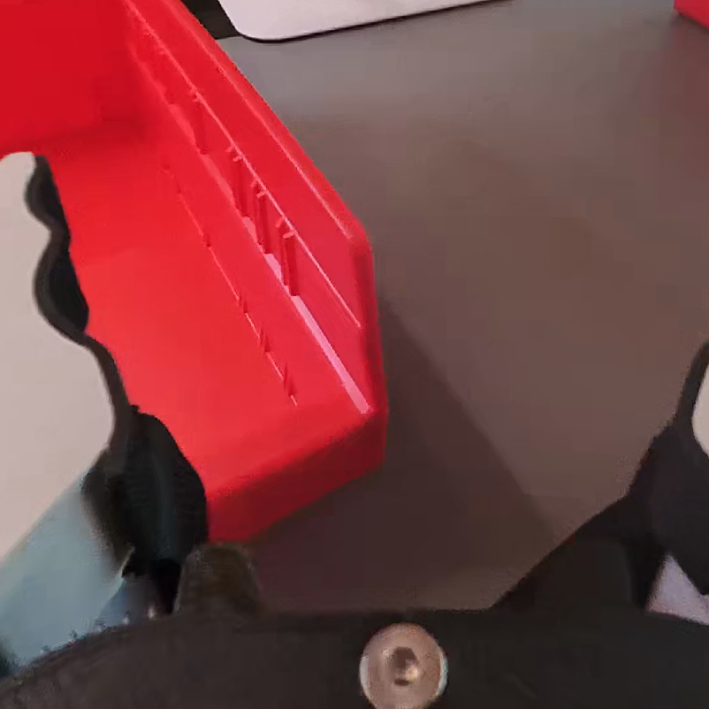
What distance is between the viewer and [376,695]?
57 millimetres

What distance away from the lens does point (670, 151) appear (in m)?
0.36

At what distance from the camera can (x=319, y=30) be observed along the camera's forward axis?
0.46m

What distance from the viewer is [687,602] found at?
20.0 cm

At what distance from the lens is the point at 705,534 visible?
0.238 ft

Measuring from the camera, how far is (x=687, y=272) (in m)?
0.30

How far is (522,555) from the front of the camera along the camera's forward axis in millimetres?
236

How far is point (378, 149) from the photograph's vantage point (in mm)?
372
